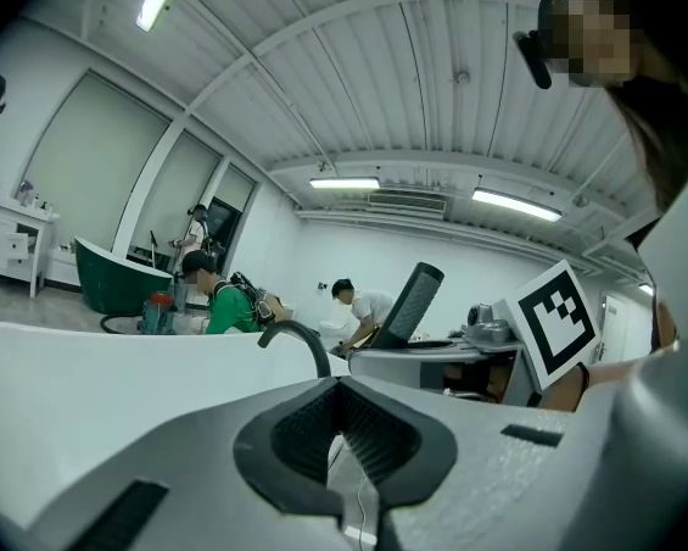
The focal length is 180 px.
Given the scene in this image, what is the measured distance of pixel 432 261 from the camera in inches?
127.61

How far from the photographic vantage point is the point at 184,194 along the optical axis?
2.215 metres

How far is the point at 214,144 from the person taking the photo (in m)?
2.264

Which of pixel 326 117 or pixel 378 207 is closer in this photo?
pixel 326 117

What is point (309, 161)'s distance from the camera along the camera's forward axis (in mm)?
2690

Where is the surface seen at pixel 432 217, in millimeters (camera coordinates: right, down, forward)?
(1503, -988, 2916)

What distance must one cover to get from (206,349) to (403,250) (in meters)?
3.425

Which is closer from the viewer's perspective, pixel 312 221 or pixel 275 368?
pixel 275 368

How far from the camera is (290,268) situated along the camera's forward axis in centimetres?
439.3

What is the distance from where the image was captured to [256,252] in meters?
3.551

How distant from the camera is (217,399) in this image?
701 millimetres

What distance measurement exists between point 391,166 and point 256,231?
2.727 metres

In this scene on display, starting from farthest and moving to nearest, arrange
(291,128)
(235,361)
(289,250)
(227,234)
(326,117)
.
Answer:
(289,250), (227,234), (291,128), (326,117), (235,361)

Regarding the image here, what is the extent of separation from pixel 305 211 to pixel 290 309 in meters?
2.274

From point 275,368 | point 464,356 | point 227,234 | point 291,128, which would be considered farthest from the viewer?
point 227,234

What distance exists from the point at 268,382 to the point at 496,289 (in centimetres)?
358.4

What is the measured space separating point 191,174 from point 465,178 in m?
4.116

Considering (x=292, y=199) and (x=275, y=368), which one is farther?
(x=292, y=199)

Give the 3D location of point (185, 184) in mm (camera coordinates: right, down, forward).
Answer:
(-2461, -1481, 2181)

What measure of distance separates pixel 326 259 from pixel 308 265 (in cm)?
48.0

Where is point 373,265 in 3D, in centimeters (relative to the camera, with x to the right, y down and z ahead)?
(58.3, -20.9, 365.0)

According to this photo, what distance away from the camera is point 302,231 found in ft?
14.799

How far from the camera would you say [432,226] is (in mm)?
3004
